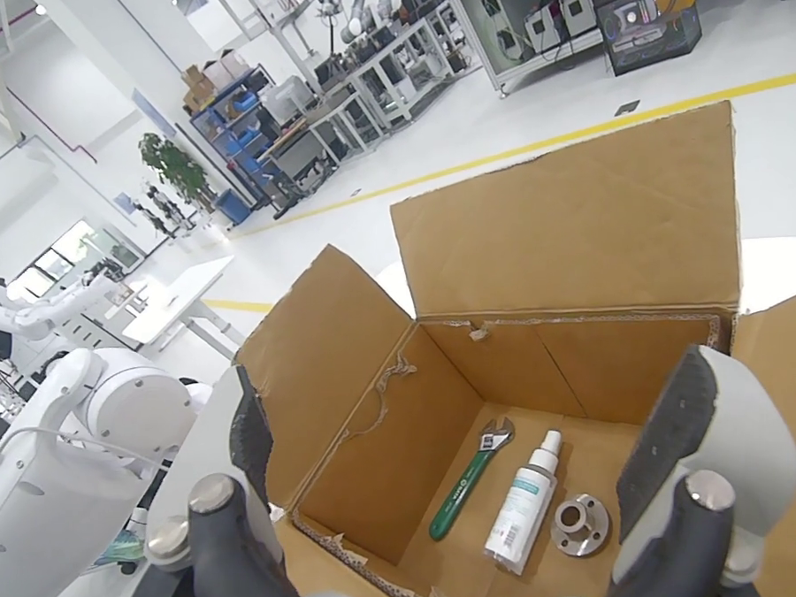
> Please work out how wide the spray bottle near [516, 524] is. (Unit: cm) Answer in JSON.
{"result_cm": 3.8}
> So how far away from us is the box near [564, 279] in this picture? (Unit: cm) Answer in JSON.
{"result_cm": 32.8}
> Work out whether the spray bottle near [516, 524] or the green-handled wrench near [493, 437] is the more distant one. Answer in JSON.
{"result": "green-handled wrench"}
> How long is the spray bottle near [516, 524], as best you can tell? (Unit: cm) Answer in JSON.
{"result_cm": 13.7}
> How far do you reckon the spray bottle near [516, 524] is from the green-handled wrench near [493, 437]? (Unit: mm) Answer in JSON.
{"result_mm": 125}
